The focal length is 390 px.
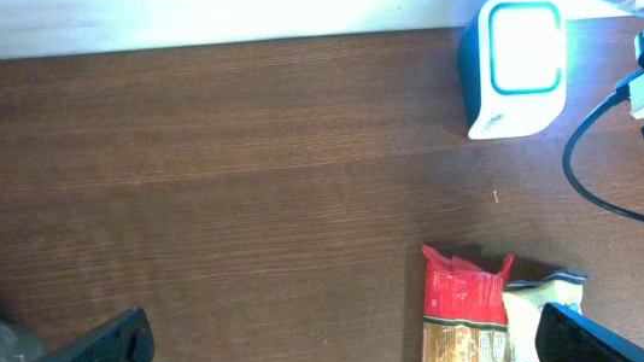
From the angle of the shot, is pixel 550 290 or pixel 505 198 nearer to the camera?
pixel 550 290

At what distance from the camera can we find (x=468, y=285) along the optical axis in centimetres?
34.9

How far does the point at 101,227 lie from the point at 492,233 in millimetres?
393

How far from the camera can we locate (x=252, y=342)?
1.209ft

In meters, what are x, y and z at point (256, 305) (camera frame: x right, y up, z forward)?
(-0.062, -0.120, 0.377)

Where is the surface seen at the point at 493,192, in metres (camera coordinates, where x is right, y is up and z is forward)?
(0.186, -0.012, 0.412)

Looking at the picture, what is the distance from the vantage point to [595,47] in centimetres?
46.3

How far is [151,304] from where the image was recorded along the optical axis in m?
0.375

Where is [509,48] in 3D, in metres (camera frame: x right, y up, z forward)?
(0.181, 0.128, 0.368)

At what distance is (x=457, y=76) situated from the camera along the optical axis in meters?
0.445

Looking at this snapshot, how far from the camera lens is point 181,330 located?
0.369 m

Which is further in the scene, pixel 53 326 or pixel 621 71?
pixel 621 71

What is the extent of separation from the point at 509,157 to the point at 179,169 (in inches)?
13.95

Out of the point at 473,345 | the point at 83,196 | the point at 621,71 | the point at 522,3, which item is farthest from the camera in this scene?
the point at 621,71

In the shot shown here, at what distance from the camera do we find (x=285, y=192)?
0.405 meters

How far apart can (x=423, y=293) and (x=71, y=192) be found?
1.187 feet

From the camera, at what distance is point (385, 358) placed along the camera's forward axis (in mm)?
368

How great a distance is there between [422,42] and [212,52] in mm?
239

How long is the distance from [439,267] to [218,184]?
9.22 inches

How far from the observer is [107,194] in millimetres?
399

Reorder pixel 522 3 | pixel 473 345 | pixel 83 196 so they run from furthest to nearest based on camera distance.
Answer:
pixel 83 196 > pixel 522 3 > pixel 473 345

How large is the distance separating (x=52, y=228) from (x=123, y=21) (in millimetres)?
214

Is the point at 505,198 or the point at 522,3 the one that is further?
the point at 505,198
